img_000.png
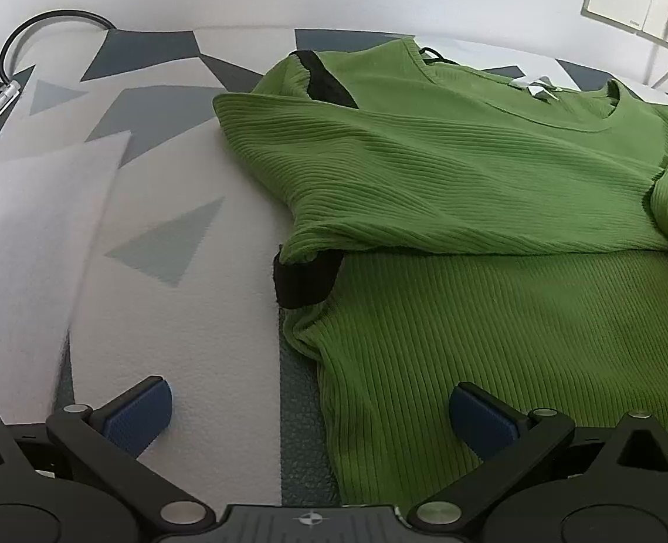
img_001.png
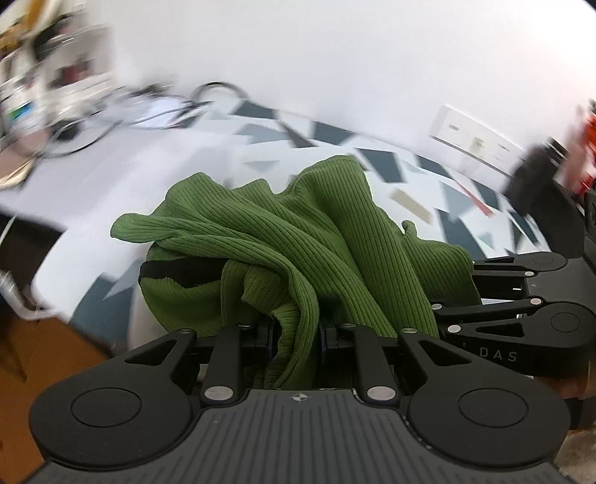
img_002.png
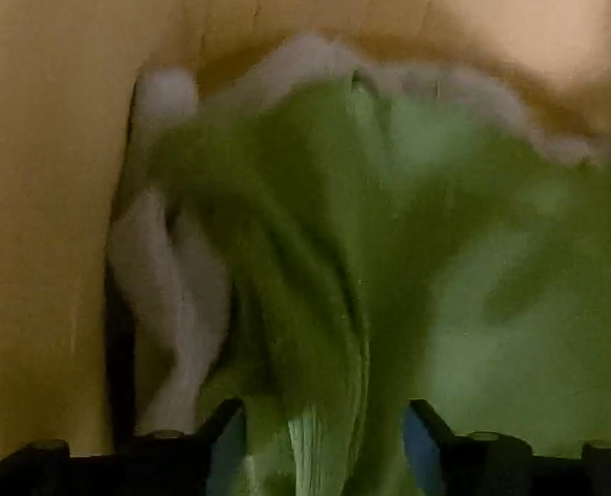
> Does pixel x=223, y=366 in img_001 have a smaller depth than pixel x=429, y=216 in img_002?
yes
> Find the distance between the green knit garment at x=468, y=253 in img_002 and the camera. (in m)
0.234
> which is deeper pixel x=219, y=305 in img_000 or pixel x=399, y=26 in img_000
pixel x=399, y=26 in img_000
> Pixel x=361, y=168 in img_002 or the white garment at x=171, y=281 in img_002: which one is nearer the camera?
white garment at x=171, y=281 in img_002
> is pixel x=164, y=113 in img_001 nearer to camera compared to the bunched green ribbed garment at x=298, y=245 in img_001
no
